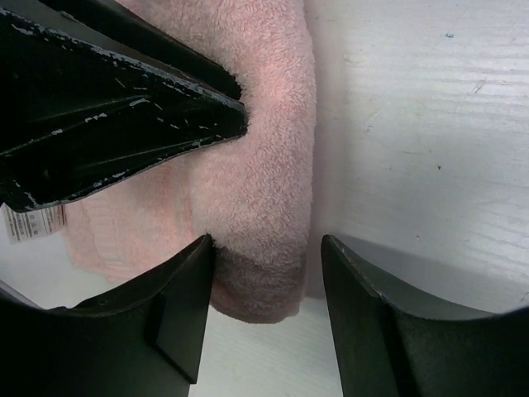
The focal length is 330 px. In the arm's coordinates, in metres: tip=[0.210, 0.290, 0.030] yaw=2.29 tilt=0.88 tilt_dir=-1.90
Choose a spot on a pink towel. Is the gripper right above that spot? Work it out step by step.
Pink towel: at (243, 190)
Where the gripper would land: (268, 242)
Offset right in the picture ≈ 0.003 m
Offset up in the picture ≈ 0.026 m
Picture right, in the arm's axes = (cos(yaw), sin(yaw)) = (cos(2.29), sin(2.29)) = (-0.659, 0.752)
Picture up, in the arm's axes = (-sin(yaw), cos(yaw)) = (-0.752, -0.659)
Move = offset right · picture right + offset up · picture up = 0.003 · (-0.659, 0.752) + 0.026 · (-0.752, -0.659) = (-0.022, -0.015) m
Goal = tip + move = (0.210, 0.290) + (-0.022, -0.015) = (0.188, 0.275) m
Distance to move = √((-0.022)² + (-0.015)²) = 0.027 m
Lined up (within 0.02 m)? 0.027 ≥ 0.02, so no
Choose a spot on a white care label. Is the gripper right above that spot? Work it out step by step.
White care label: at (31, 225)
Where the gripper would land: (268, 242)
Offset right in the picture ≈ -0.175 m
Offset up in the picture ≈ -0.007 m, ignoring height (the point only appears above the landing spot because of the viewpoint)
Picture right, in the arm's axes = (cos(yaw), sin(yaw)) = (cos(2.29), sin(2.29)) = (-0.659, 0.752)
Picture up, in the arm's axes = (-sin(yaw), cos(yaw)) = (-0.752, -0.659)
Move = offset right · picture right + offset up · picture up = -0.175 · (-0.659, 0.752) + (-0.007) · (-0.752, -0.659) = (0.121, -0.127) m
Goal = tip + move = (0.210, 0.290) + (0.121, -0.127) = (0.331, 0.163) m
Distance to move = √(0.121² + (-0.127)²) = 0.175 m
Lined up (within 0.02 m)? 0.175 ≥ 0.02, so no
